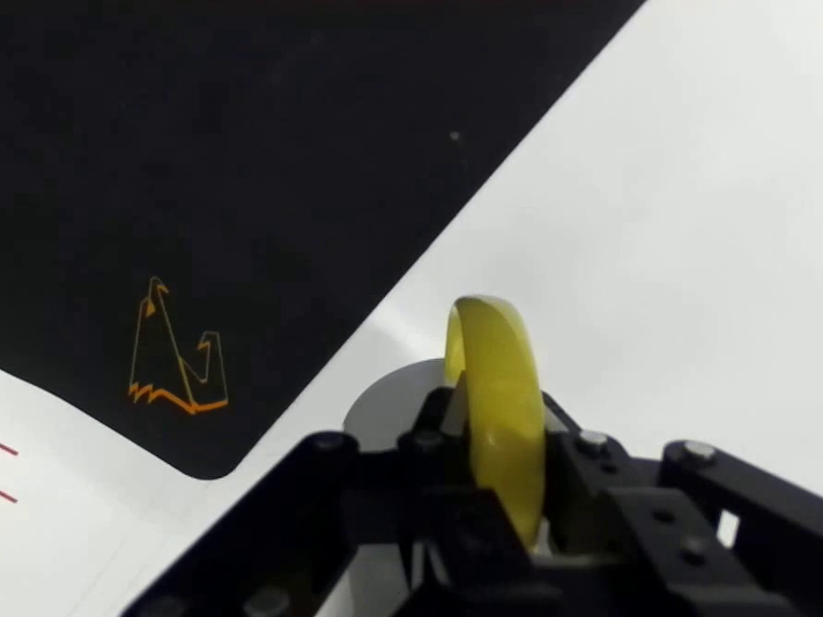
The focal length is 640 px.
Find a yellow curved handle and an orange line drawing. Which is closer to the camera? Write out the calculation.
Yellow curved handle: at (487, 349), depth ≈ 14.9 cm
Orange line drawing: at (207, 381), depth ≈ 28.3 cm
Depths: 14.9 < 28.3
Answer: yellow curved handle
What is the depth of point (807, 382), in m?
0.262
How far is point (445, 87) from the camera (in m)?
0.221
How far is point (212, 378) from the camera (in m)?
0.282
